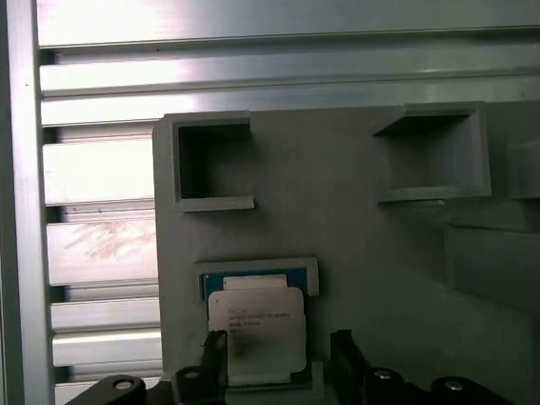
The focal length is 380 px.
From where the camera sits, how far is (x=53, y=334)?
0.606 ft

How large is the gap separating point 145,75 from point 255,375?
6.10 inches

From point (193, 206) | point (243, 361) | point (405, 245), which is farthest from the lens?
point (405, 245)

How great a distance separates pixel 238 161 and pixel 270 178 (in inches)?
0.69

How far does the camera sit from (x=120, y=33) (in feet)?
0.612

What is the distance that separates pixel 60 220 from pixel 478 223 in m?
0.211

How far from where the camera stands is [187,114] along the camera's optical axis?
5.75 inches

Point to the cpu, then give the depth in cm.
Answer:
(256, 332), 16.7 cm

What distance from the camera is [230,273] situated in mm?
171

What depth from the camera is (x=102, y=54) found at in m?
0.188

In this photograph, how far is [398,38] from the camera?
196 millimetres

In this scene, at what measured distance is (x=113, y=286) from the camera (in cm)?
18.6

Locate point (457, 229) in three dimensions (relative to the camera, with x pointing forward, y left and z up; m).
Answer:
(0.183, -0.090, -0.013)

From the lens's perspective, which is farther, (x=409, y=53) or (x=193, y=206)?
(x=409, y=53)

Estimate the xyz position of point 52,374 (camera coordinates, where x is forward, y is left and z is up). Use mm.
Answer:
(184, 109, -86)

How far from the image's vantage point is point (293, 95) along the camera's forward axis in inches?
7.58

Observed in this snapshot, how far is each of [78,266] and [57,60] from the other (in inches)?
4.16

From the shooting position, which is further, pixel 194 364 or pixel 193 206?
pixel 194 364
